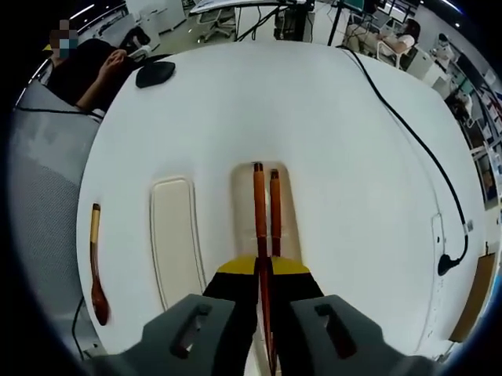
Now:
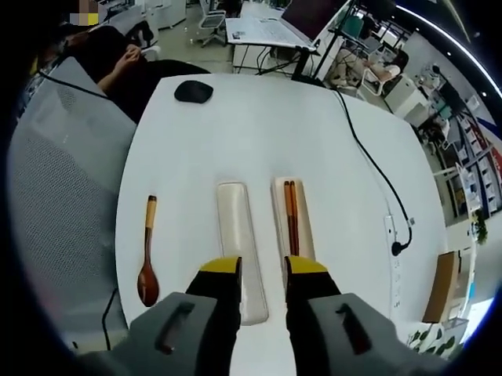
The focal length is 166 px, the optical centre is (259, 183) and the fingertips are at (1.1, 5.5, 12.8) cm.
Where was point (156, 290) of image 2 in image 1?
[106, 310]
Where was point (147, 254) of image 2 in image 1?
[94, 273]
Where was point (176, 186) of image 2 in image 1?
[116, 189]
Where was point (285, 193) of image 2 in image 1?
[254, 181]
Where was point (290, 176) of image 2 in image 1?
[269, 159]
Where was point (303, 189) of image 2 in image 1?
[288, 177]
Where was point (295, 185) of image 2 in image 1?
[278, 172]
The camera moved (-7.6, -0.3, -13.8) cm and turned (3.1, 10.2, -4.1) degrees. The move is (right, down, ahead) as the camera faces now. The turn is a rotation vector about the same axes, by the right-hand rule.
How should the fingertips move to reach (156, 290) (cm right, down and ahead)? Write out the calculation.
Match in image 1: (106, 310)
Lens distortion: too large to triangulate
Depth: about 18.0 cm
Right of the camera: about -16.1 cm
Down from the camera: about 16.6 cm
From the fingertips = (right, down, depth) - fingertips = (-16.1, 16.6, 18.0) - (1.1, 5.5, 12.8) = (-17.2, 11.1, 5.2) cm
Between the fingers? no
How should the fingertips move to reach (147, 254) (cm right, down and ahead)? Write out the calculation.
Match in image 1: (94, 273)
Lens distortion: too large to triangulate
Depth: about 20.3 cm
Right of the camera: about -17.9 cm
Down from the camera: about 11.3 cm
From the fingertips = (right, down, depth) - fingertips = (-17.9, 11.3, 20.3) - (1.1, 5.5, 12.8) = (-19.0, 5.8, 7.5) cm
Between the fingers? no
